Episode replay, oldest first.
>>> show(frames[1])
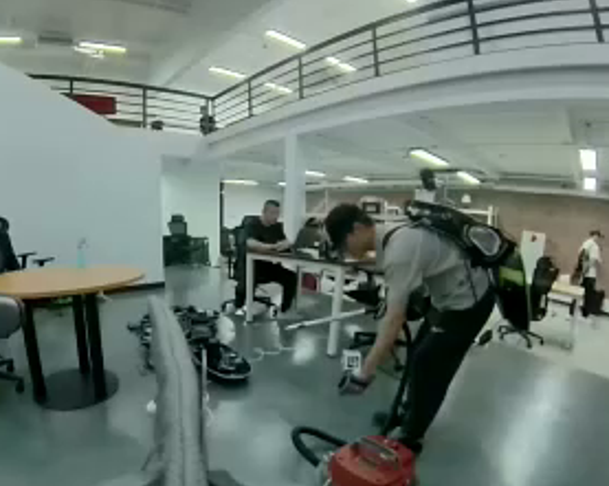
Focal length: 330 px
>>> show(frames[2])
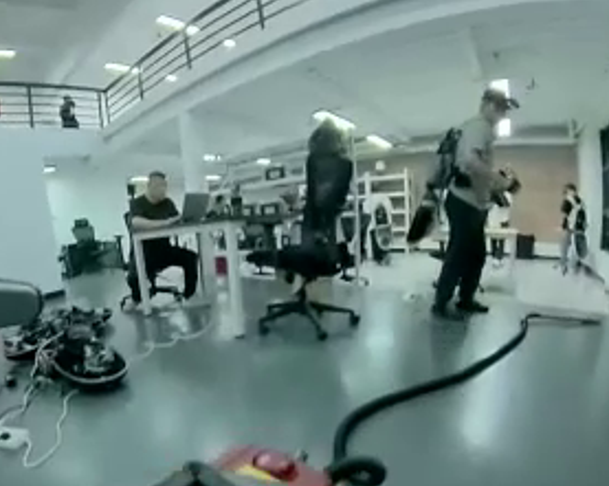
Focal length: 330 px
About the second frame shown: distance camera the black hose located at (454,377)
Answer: Looks like 1.46 m.
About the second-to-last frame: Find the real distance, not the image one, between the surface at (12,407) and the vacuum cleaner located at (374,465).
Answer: About 1.92 m, straight-line.
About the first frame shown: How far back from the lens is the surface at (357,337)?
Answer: 2.92 m or so.
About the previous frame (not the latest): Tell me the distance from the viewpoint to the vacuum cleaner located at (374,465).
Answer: Approximately 0.85 m.
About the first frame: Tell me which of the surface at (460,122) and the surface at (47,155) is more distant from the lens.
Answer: The surface at (460,122), by depth.
